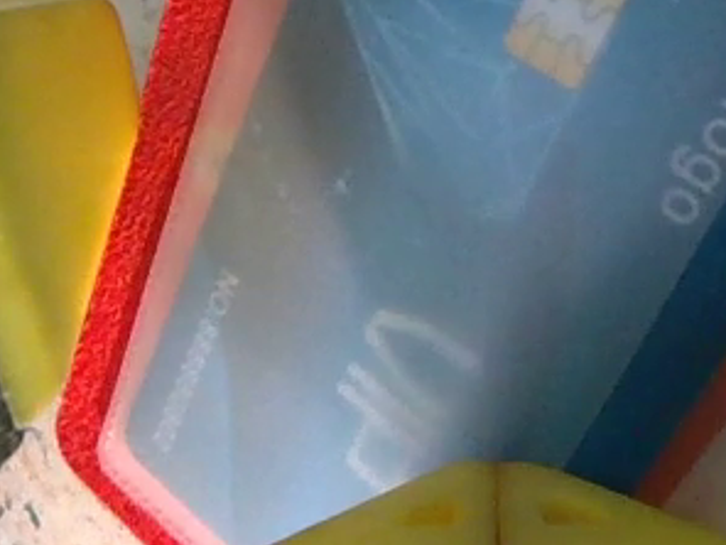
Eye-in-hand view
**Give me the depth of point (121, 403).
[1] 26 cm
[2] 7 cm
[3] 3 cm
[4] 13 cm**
[4]

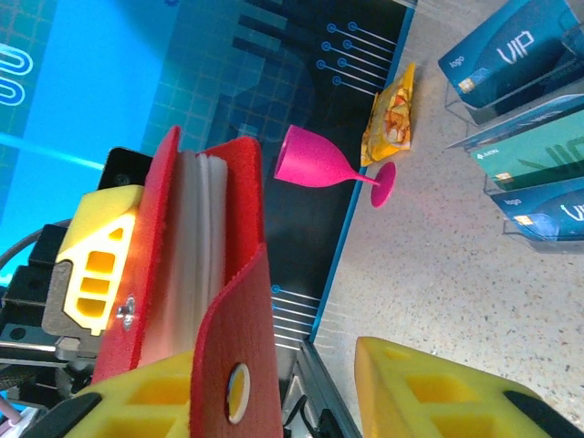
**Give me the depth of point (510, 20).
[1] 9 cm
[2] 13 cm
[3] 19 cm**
[3]

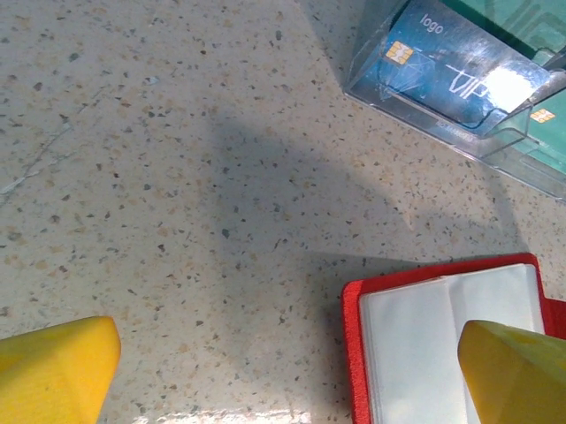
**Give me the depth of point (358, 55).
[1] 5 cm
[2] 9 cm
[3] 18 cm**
[3]

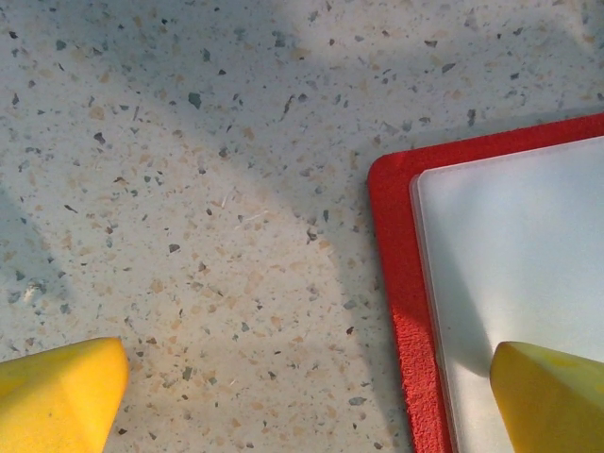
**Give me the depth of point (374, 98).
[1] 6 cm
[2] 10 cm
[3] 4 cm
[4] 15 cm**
[2]

